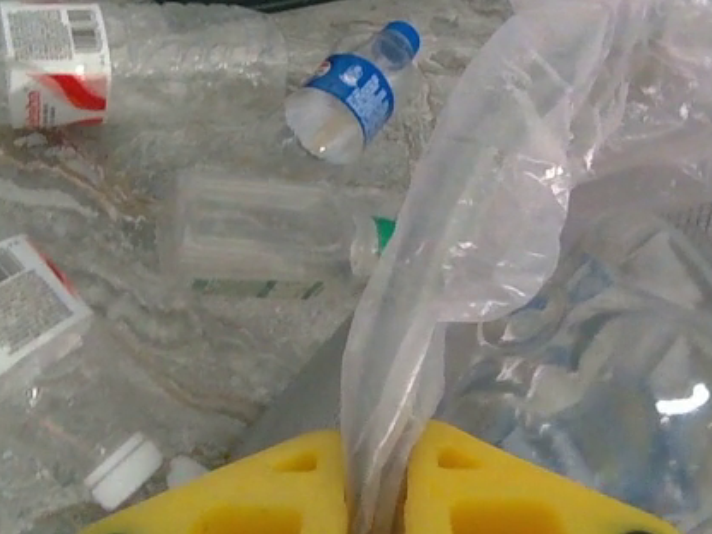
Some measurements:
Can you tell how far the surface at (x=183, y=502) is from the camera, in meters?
It's about 0.072 meters away.
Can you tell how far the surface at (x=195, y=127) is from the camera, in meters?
It's about 0.419 meters away.
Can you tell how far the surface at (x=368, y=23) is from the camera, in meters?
It's about 0.514 meters away.
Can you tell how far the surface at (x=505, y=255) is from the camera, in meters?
It's about 0.103 meters away.
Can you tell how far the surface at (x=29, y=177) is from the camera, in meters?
It's about 0.368 meters away.
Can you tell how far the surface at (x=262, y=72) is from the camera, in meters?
It's about 0.396 meters away.
